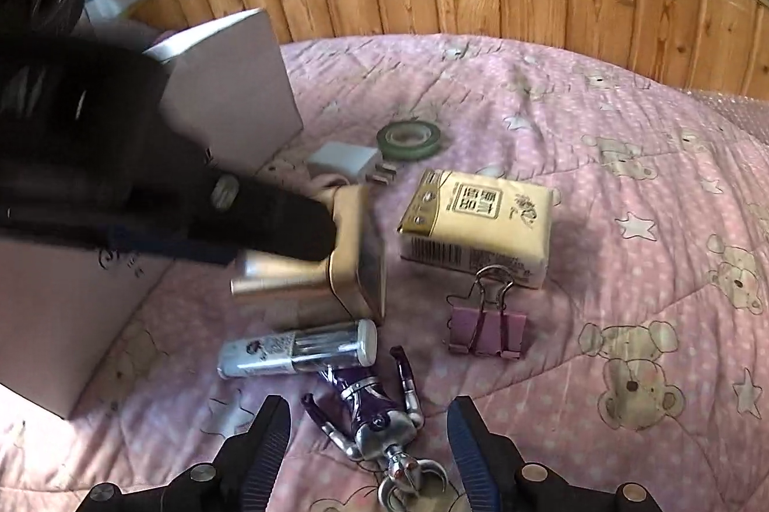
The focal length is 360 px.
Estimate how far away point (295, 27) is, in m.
0.479
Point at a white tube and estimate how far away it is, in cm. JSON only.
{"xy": [298, 355], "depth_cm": 14.7}
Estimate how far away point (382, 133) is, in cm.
25.0
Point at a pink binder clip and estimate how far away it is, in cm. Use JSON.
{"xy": [487, 323], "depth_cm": 14.9}
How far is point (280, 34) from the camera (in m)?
0.502
